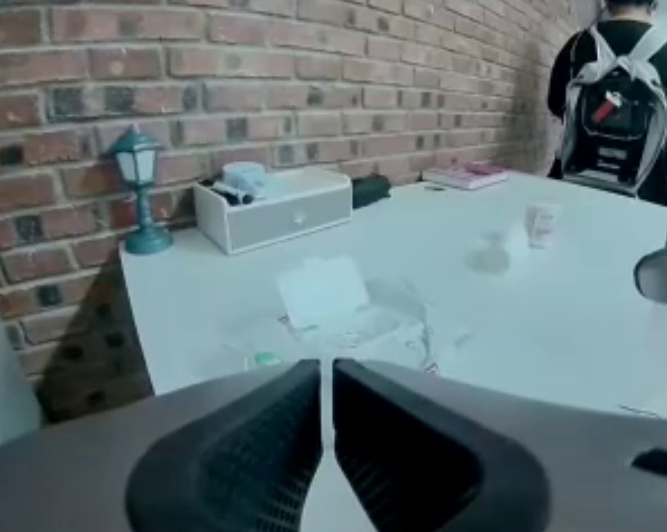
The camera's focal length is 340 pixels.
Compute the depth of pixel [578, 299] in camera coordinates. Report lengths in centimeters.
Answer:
roughly 38.8 cm
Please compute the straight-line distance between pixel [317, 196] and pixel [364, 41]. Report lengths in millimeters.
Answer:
roughly 397 mm
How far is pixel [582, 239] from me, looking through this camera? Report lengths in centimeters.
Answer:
roughly 55.8 cm
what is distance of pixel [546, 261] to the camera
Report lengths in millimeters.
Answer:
roughly 481 mm
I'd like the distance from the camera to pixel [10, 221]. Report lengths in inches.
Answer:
roughly 14.8 in
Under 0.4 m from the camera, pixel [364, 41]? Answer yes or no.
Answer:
no
